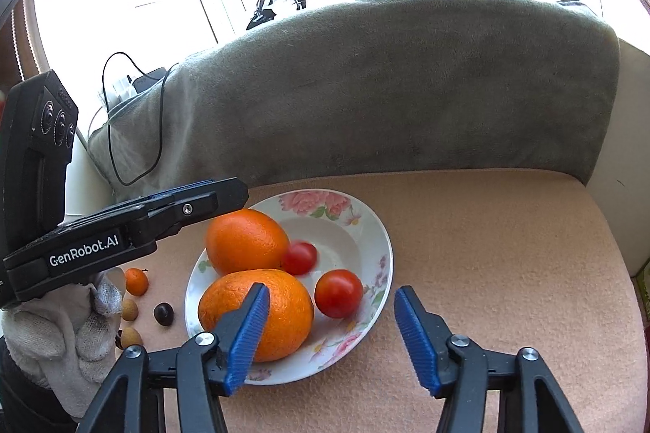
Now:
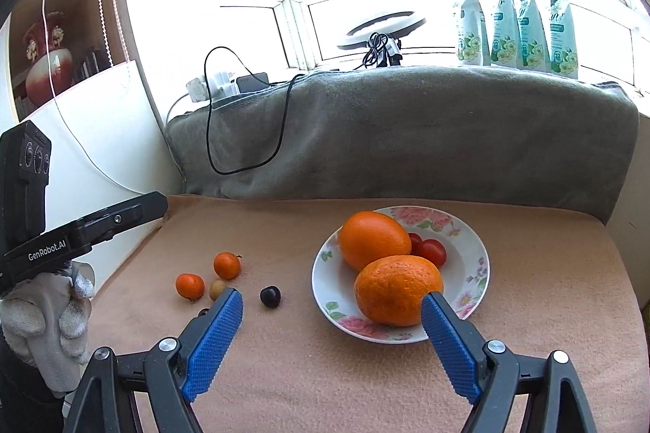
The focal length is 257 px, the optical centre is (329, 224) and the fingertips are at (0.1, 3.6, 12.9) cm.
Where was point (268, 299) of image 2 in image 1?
[160, 317]
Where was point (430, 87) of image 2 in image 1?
[296, 35]
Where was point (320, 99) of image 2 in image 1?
[186, 86]
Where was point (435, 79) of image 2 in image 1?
[301, 23]
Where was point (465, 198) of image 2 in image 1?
[382, 169]
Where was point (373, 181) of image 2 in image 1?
[263, 165]
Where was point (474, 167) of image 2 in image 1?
[382, 127]
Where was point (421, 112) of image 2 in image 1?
[293, 70]
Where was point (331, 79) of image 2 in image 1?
[195, 60]
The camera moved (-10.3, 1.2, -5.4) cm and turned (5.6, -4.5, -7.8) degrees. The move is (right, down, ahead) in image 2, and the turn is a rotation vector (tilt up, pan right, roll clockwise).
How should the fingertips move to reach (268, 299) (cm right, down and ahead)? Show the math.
Match in image 1: (160, 317)
Lens distortion: too large to triangulate
Depth ≈ 26.6 cm
Right of the camera ≈ -6.7 cm
Down from the camera ≈ 8.2 cm
From the fingertips = (right, down, depth) - fingertips = (-6.7, 8.2, 26.6) - (0.1, 3.6, 12.9) = (-6.8, 4.6, 13.7) cm
Would closing now pinch that exact spot? no
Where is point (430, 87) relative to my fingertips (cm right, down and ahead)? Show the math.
Match in image 1: (296, 35)
Lens distortion: too large to triangulate
Depth ≈ 23.6 cm
Right of the camera ≈ 11.0 cm
Down from the camera ≈ -14.9 cm
From the fingertips = (right, down, depth) - fingertips = (11.0, -14.9, 23.6) - (0.1, 3.6, 12.9) = (10.9, -18.5, 10.7) cm
Would closing now pinch that exact spot? no
